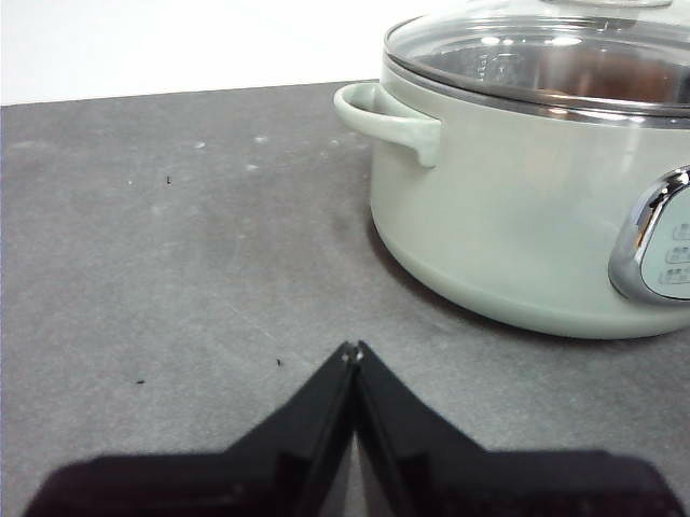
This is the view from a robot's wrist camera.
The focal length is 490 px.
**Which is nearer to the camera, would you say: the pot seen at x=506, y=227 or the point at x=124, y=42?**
the pot seen at x=506, y=227

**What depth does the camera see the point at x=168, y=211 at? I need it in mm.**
around 406 millimeters

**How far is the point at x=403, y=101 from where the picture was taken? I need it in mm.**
around 254 millimeters

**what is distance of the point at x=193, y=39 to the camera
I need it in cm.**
around 64.9 centimeters

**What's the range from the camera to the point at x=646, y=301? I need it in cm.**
around 23.0 centimeters

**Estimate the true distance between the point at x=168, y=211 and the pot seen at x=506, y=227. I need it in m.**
around 0.285 meters

